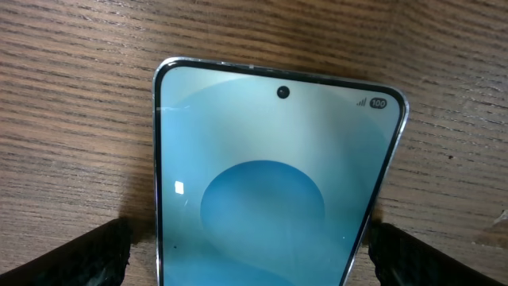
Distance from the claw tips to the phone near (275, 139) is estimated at 4 cm.
